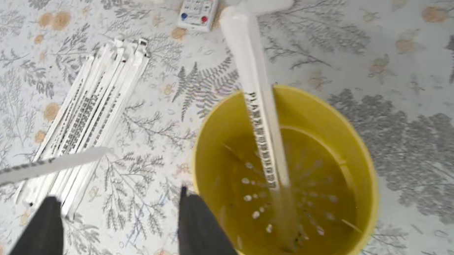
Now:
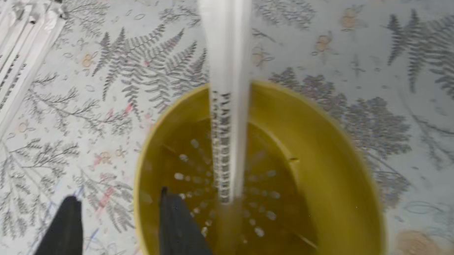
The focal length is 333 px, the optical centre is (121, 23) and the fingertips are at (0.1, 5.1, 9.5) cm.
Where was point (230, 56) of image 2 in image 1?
[250, 71]
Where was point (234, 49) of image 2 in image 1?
[251, 66]
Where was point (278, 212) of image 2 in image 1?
[336, 213]
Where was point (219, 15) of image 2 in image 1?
[235, 42]
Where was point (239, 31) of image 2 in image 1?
[252, 52]
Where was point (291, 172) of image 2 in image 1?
[342, 175]
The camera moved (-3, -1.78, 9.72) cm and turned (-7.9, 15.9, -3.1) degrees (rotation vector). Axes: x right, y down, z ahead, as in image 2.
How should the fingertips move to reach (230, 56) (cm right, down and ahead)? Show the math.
Match in image 1: (250, 71)
Lens distortion: small
Corrected for the turn = (250, 71) rotated by (7.9, -15.9, 3.1) degrees = (150, 27)
Parallax in x = 150 - 230 = -80 px
Pixels from centre = 150 - 121 = 29 px
Depth = (focal length * move right - pixels from centre * move ahead) / parallax = (333 * (-3) - 29 * 9.72) / (-80) = (-999 - 281.88) / (-80) = -1280.88 / (-80) = 16.0 cm
Right of the camera: about 5.2 cm
Down from the camera: about 1.4 cm
From the fingertips = (right, down, depth) - fingertips = (5.2, 1.4, 16.0) - (0.1, 5.1, 9.5) = (5.1, -3.7, 6.5) cm
Between the fingers? no
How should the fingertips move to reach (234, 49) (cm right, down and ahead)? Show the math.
Match in image 1: (251, 66)
Lens distortion: small
Corrected for the turn = (251, 66) rotated by (7.9, -15.9, 3.1) degrees = (151, 22)
Parallax in x = 151 - 234 = -83 px
Pixels from centre = 151 - 121 = 30 px
Depth = (focal length * move right - pixels from centre * move ahead) / parallax = (333 * (-3) - 30 * 9.72) / (-83) = (-999 - 291.6) / (-83) = -1290.6 / (-83) = 15.5 cm
Right of the camera = (x - centre x) * depth / focal length = (234 - 121) * 15.5 / 333 = 5.3 cm
Down from the camera = (y - centre y) * depth / focal length = (49 - 23) * 15.5 / 333 = 1.2 cm
From the fingertips = (right, down, depth) - fingertips = (5.3, 1.2, 15.5) - (0.1, 5.1, 9.5) = (5.2, -3.9, 6.0) cm
Between the fingers? no
